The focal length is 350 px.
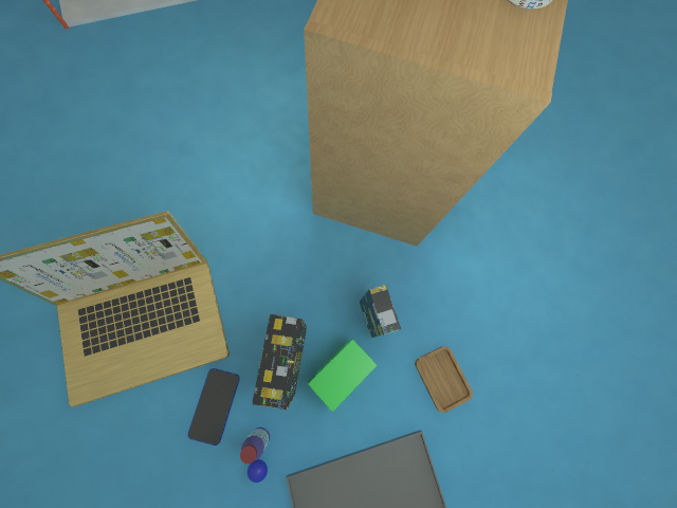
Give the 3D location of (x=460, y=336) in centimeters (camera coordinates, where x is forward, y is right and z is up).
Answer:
(87.6, 30.2, -20.2)

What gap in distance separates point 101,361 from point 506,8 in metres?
0.993

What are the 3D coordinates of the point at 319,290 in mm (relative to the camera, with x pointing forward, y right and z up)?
(888, -46, -91)

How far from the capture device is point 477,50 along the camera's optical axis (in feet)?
1.337

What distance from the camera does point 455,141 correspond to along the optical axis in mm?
501

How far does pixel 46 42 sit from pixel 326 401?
4.202ft

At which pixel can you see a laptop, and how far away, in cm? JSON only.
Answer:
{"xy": [124, 304], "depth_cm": 84.2}

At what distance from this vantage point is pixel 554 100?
107.9cm

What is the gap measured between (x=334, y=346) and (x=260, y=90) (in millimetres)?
754

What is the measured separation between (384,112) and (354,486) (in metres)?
0.759

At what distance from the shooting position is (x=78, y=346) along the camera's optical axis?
0.813m

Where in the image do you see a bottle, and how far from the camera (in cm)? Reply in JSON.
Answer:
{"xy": [254, 445], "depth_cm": 68.4}

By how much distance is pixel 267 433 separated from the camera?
30.69 inches

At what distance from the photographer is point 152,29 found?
1072mm

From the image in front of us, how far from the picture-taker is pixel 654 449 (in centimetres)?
83.0

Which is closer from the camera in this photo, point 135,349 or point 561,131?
point 135,349

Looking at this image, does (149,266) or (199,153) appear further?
(199,153)

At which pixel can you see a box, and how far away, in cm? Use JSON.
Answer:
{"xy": [379, 311], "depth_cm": 70.3}

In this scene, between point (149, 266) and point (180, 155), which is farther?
point (180, 155)

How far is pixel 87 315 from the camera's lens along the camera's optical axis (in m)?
0.832
